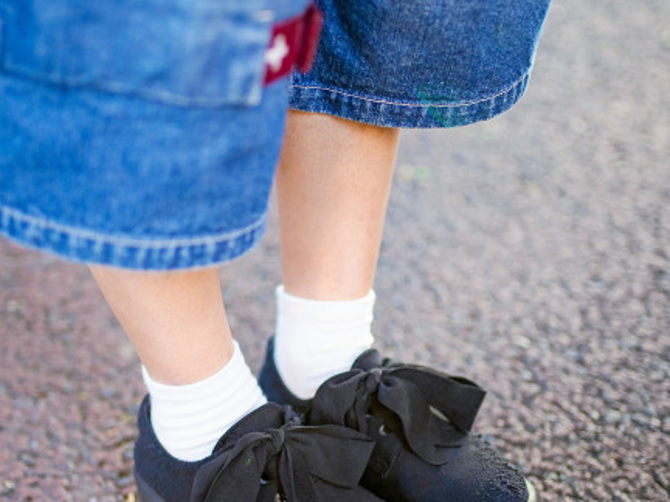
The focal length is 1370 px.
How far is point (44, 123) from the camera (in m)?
0.695
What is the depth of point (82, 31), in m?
0.667
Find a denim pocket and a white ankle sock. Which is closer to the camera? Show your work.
Denim pocket: at (109, 33), depth ~ 66.7 cm
White ankle sock: at (202, 408), depth ~ 87.9 cm
Comparison: 66.7 < 87.9
Closer to the camera: denim pocket
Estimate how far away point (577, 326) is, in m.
1.177
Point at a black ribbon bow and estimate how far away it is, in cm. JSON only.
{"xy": [298, 490], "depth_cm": 87.1}
